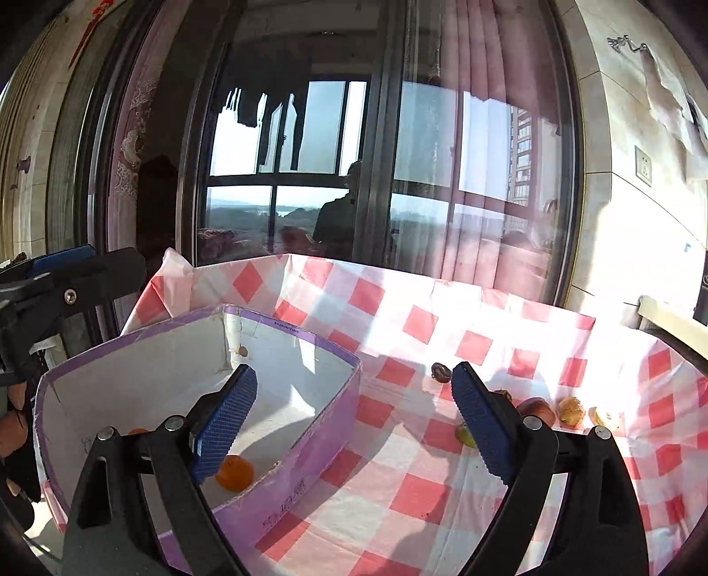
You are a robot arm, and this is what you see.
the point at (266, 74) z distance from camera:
56.6 centimeters
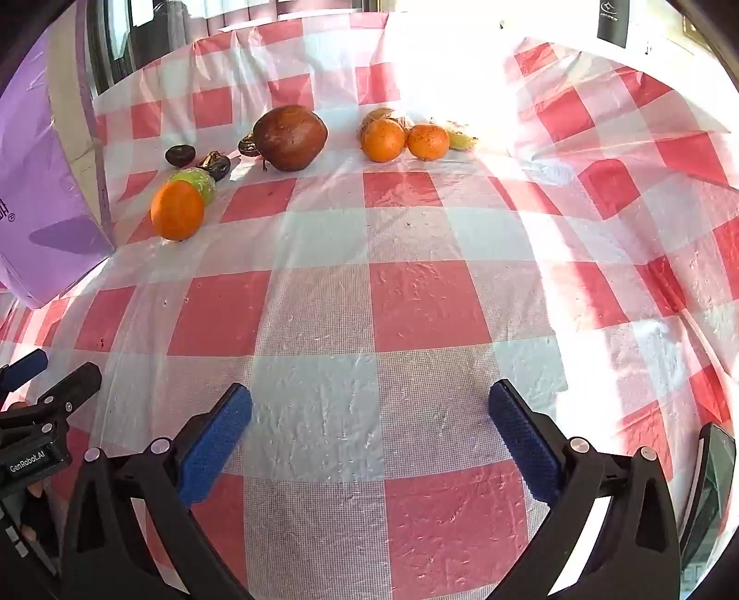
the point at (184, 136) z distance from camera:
27.7 centimeters
